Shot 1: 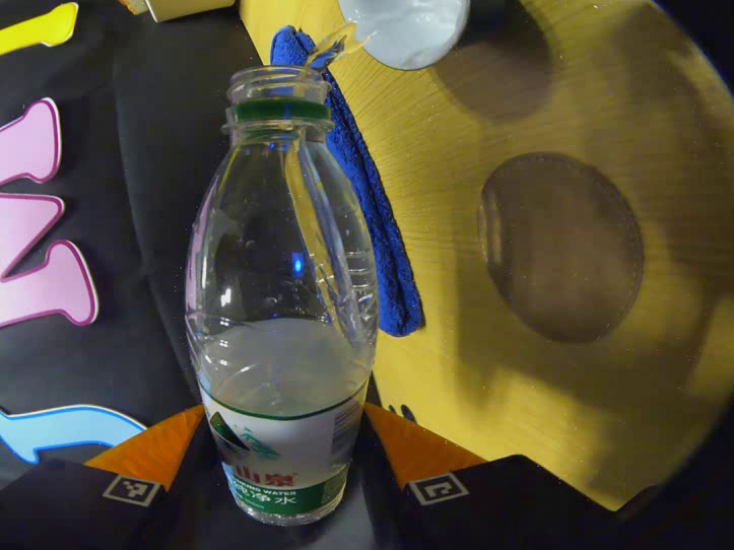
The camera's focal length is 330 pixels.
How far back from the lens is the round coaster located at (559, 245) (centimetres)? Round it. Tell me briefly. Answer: Its depth is about 12 centimetres.
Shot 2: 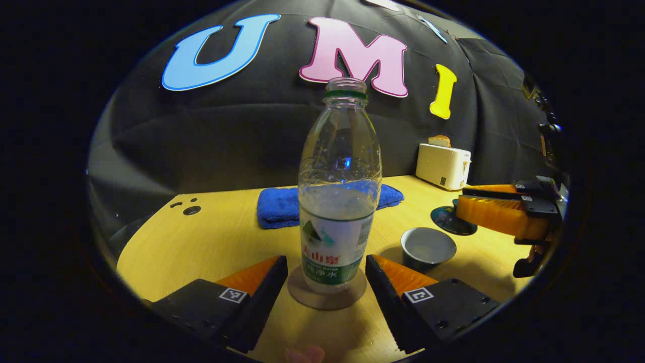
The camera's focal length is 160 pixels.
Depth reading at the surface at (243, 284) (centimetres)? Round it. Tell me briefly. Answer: The surface at (243, 284) sits about 7 centimetres away.
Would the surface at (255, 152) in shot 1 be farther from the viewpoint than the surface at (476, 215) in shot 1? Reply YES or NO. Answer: NO
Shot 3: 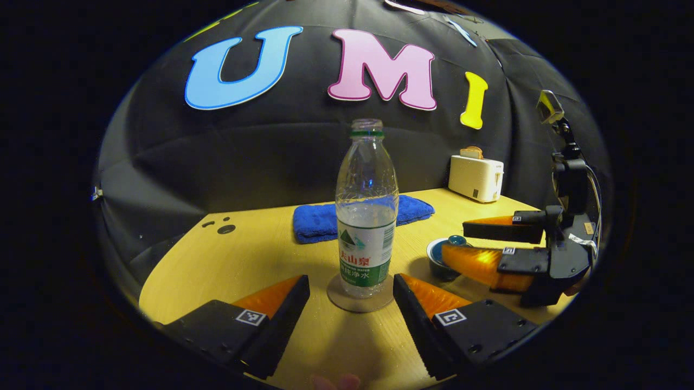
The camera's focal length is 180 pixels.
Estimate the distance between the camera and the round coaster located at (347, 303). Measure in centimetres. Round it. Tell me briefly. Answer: I'd estimate 16 centimetres.
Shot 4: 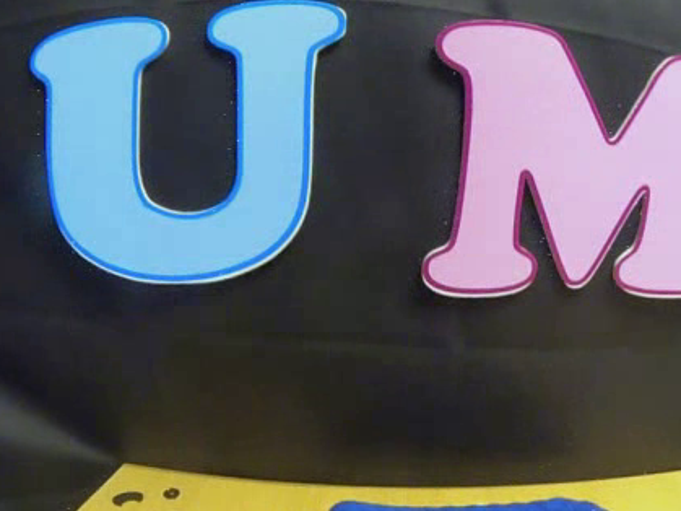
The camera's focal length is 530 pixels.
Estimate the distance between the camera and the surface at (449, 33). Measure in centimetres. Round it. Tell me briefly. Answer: 34 centimetres, roughly.
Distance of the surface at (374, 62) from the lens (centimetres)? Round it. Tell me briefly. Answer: It's 36 centimetres away.
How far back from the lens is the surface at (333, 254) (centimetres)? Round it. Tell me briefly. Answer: The depth is 41 centimetres.
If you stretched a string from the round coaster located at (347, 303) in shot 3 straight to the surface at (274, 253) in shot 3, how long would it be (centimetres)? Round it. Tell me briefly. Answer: Somewhere around 16 centimetres.
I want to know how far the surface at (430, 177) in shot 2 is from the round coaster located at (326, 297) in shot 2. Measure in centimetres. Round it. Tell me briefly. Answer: Around 55 centimetres.
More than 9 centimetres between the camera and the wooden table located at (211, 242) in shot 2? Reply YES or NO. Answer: YES
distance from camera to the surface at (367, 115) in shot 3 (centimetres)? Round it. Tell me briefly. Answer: Roughly 37 centimetres from the viewpoint.
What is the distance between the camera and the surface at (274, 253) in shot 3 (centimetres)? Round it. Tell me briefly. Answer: Looks like 27 centimetres.
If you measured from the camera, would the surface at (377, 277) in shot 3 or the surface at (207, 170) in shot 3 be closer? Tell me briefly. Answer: The surface at (377, 277) in shot 3 is closest.
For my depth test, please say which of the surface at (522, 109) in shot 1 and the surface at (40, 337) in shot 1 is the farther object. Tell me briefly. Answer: The surface at (40, 337) in shot 1 is further.
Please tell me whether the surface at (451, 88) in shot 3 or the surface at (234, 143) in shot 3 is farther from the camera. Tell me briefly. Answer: The surface at (451, 88) in shot 3, I'd say.
